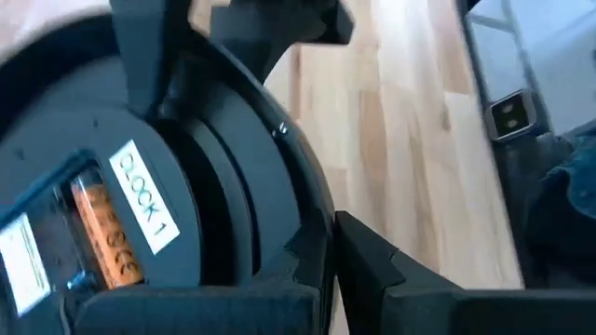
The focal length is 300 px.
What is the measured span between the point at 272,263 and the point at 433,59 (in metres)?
0.376

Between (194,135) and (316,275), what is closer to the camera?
(316,275)

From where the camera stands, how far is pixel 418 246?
0.895ft

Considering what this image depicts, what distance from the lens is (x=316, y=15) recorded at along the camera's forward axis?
160mm

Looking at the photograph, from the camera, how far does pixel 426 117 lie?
1.075ft

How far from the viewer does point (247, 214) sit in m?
0.105

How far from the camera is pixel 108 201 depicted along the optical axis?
0.106 meters

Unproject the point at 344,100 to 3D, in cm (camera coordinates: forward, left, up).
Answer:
(29.9, -4.3, 6.9)

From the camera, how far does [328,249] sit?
77 mm

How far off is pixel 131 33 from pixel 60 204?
66 millimetres

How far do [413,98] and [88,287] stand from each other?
1.064 ft

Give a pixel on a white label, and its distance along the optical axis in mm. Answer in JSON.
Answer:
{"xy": [144, 197], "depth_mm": 102}

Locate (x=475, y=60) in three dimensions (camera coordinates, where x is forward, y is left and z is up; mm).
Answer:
(389, -227, 143)

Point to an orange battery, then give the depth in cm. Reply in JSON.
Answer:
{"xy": [101, 235], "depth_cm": 10.0}

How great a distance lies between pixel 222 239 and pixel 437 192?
255 mm

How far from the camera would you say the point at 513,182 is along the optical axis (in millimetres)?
324

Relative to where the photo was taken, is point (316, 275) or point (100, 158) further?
point (100, 158)

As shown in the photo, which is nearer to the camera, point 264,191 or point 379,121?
point 264,191

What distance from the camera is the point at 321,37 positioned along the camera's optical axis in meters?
0.182
